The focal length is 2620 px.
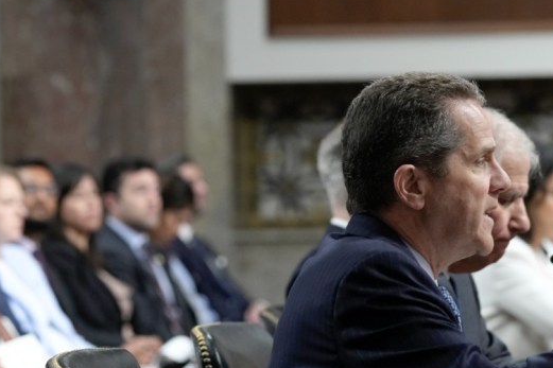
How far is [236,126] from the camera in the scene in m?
17.0

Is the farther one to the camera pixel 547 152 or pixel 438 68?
pixel 438 68

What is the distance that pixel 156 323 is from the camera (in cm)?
1249

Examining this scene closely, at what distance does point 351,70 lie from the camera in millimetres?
16406

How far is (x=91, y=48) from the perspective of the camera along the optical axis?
53.4ft

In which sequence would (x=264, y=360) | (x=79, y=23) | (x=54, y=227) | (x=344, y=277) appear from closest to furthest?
(x=344, y=277) → (x=264, y=360) → (x=54, y=227) → (x=79, y=23)

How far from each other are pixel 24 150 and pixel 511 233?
33.3ft

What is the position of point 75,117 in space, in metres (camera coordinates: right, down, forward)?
(-1.22, -0.41, 15.98)

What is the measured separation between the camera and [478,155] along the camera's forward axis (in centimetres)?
396

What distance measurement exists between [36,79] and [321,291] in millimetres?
12203

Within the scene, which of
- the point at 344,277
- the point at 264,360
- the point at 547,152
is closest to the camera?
the point at 344,277

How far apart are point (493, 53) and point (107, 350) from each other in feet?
38.8

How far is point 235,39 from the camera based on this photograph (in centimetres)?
1643

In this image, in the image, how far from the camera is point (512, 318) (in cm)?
799

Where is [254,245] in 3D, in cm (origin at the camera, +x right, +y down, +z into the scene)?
(-14, 39, 1678)

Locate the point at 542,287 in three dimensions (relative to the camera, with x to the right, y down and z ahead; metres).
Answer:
(0.78, 0.30, 7.66)

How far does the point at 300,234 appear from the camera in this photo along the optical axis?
16.8 metres

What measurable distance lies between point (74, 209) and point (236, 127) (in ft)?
15.3

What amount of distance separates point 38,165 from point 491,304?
17.7ft

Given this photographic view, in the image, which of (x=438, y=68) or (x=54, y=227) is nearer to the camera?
(x=54, y=227)

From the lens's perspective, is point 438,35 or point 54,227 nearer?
point 54,227

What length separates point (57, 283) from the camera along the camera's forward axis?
11.5 metres

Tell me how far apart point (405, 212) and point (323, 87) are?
42.7 ft
